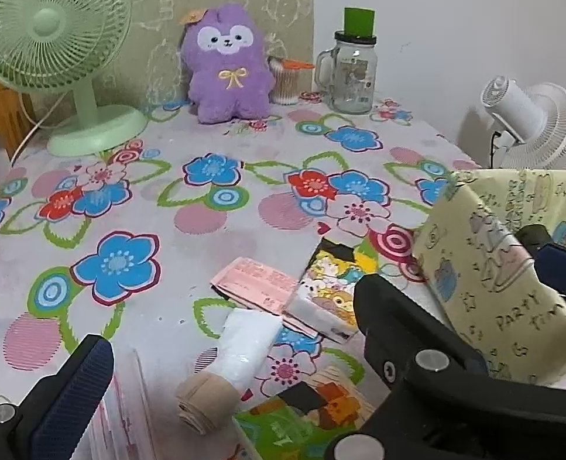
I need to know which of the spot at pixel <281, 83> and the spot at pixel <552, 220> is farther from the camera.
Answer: The spot at pixel <281, 83> is further.
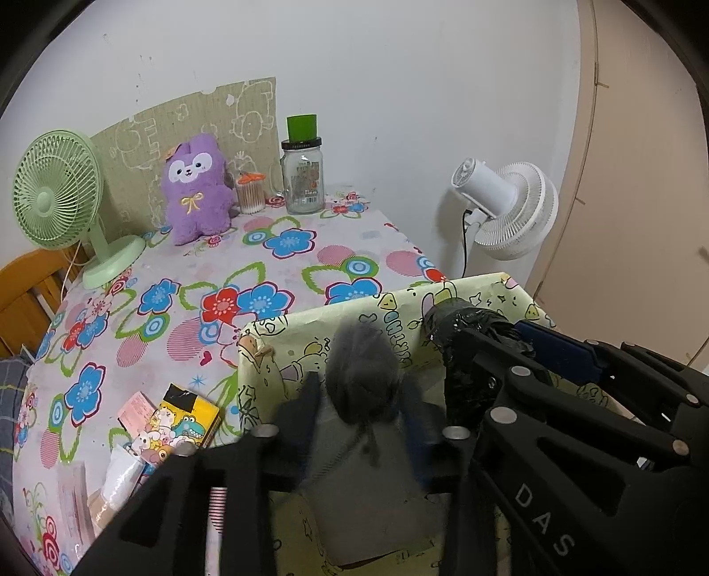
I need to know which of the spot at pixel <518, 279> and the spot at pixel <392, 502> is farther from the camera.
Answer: The spot at pixel <518, 279> is further.
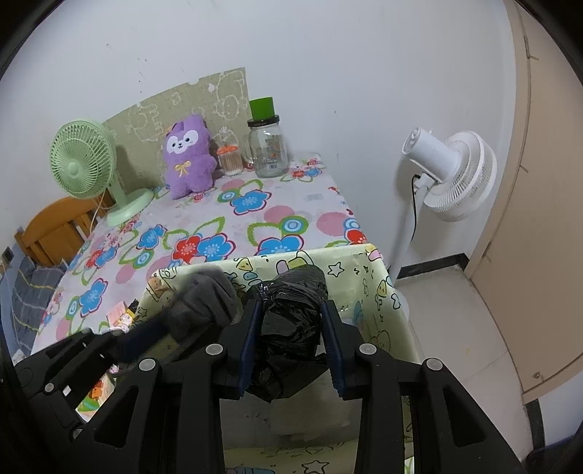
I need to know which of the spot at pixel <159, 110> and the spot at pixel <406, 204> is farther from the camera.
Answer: The spot at pixel <406, 204> is further.
